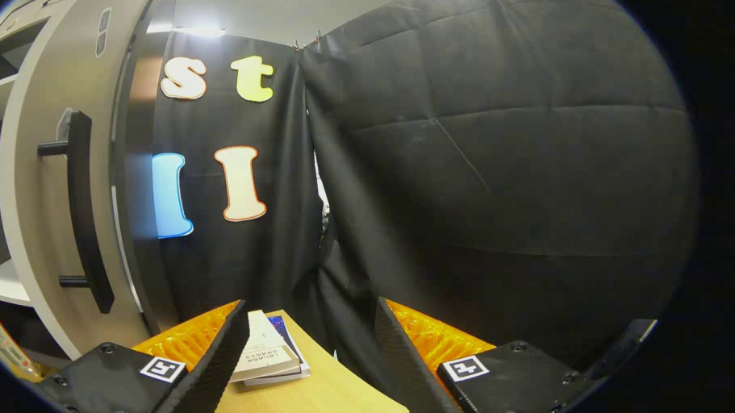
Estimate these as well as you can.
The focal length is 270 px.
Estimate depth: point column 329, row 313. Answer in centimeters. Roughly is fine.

The depth is 105 centimeters.

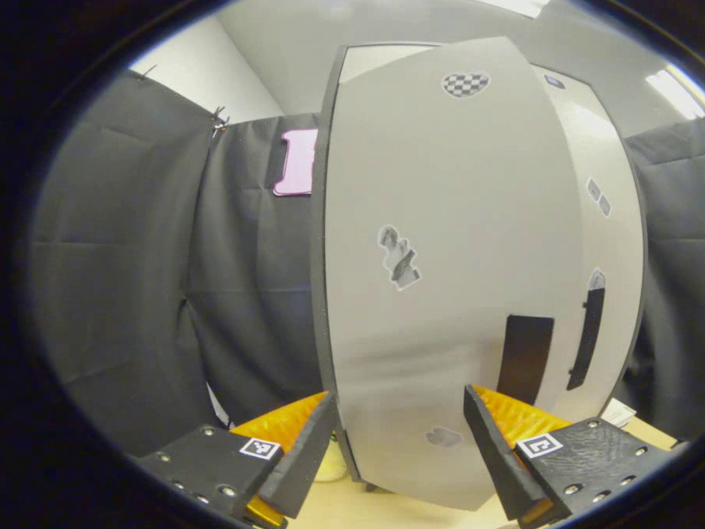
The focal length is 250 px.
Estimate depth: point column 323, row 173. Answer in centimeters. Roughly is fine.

The depth is 26 centimeters.

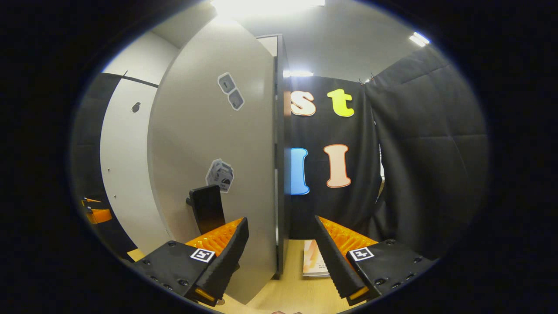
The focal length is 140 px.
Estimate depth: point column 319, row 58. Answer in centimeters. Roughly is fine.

The depth is 89 centimeters.

